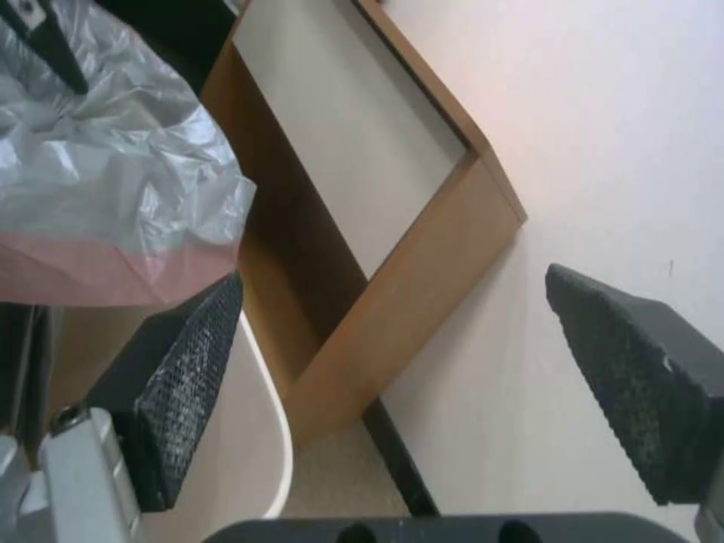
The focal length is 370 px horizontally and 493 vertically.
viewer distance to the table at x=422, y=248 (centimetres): 41.2
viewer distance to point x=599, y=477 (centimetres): 55.9
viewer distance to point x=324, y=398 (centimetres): 52.5
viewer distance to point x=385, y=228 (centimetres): 40.4
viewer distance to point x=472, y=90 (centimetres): 68.5
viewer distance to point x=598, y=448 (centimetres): 56.1
